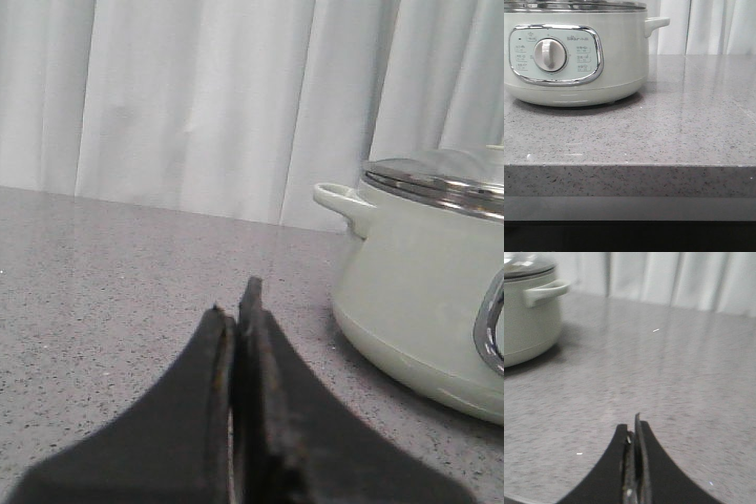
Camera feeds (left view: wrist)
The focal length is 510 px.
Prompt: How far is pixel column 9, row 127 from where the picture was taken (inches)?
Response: 29.7 inches, roughly.

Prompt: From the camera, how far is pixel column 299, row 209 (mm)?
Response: Depth: 795 millimeters.

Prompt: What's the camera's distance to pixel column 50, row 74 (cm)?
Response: About 72.8 centimeters.

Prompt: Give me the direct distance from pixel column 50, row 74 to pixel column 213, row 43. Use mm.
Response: 238 millimeters

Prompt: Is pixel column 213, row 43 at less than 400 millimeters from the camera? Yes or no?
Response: no

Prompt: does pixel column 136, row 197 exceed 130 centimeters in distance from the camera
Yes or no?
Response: no

